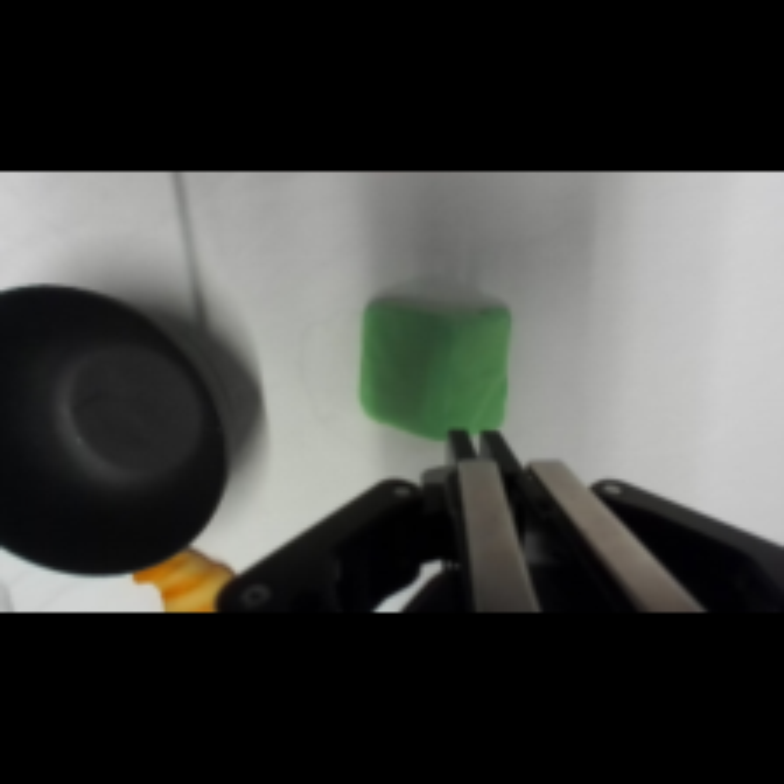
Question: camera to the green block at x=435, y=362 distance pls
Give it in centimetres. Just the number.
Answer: 24.8

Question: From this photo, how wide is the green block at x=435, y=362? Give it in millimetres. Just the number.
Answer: 91

